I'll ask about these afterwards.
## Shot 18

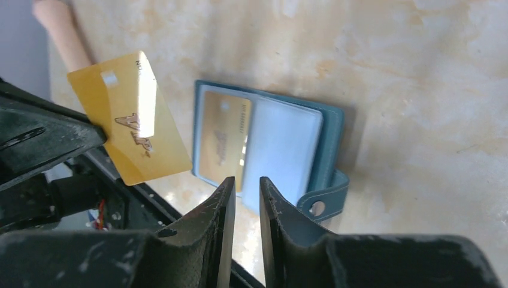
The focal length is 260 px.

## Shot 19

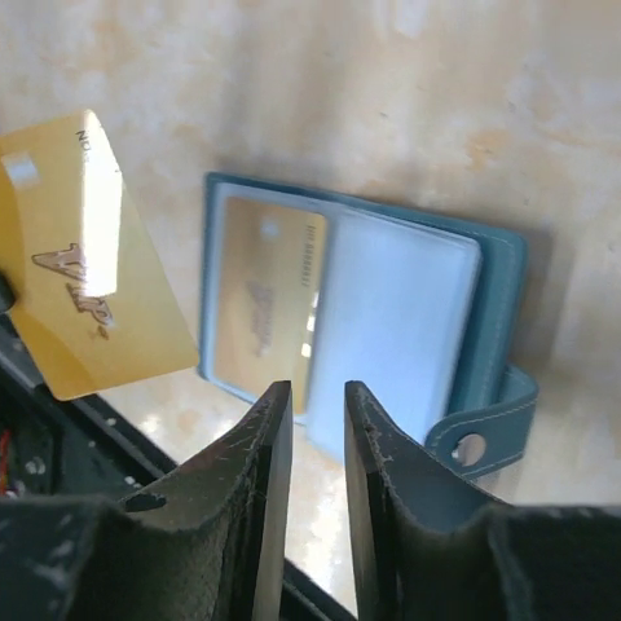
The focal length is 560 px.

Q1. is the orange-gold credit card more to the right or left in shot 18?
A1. left

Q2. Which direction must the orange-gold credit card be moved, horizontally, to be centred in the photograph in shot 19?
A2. right

